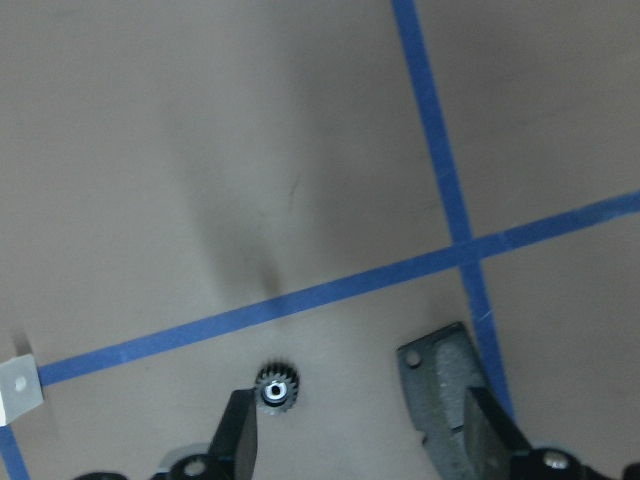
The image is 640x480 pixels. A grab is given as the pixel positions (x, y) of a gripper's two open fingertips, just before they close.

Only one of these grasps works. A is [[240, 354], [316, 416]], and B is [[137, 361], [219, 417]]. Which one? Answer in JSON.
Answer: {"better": "A", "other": "misses"}

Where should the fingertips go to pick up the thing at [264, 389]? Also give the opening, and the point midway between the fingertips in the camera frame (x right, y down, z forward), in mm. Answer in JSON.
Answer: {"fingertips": [[231, 378], [319, 398]], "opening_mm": 44, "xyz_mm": [-23, 72, 226]}

